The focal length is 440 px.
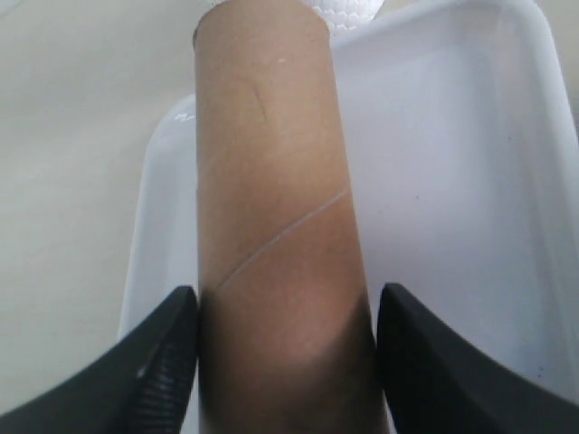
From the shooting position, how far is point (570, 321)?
122 mm

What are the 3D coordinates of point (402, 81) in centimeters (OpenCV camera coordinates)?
(4.6, -4.7, 18.0)

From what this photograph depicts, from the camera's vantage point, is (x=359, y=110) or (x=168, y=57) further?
(x=168, y=57)

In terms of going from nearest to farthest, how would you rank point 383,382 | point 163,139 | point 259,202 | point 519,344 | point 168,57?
point 383,382 < point 259,202 < point 519,344 < point 163,139 < point 168,57

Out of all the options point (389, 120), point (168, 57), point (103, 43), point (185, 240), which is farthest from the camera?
point (103, 43)

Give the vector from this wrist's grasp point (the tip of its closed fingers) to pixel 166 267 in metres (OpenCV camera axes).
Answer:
(-0.060, 0.002, 0.103)

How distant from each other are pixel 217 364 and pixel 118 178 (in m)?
0.208

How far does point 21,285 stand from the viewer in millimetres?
299

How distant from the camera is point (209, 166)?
10.8cm

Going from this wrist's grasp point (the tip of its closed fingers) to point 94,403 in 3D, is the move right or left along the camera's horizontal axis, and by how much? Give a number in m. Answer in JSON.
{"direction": "left", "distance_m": 0.027}

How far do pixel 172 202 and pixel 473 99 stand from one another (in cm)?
15.2

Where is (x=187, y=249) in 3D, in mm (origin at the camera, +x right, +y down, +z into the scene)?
(-49, 25, 218)

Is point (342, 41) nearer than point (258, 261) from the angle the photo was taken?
No

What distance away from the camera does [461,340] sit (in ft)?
0.265

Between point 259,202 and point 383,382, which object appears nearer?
point 383,382

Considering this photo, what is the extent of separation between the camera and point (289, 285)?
0.092 meters

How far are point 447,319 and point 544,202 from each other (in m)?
0.046

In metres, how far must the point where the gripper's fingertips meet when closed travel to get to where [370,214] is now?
0.064

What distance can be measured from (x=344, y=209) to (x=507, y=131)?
0.256ft

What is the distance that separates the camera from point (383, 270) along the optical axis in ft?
0.525

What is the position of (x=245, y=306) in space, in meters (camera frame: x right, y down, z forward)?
(-0.009, 0.023, 0.093)

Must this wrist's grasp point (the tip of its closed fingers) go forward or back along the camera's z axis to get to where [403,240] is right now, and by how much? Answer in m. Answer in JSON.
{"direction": "forward", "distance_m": 0.039}

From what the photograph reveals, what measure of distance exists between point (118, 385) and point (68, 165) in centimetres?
28.3

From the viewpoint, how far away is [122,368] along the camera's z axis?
74mm

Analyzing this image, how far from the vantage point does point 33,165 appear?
0.346 meters

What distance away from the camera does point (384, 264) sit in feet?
0.526

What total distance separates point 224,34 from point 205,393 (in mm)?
83
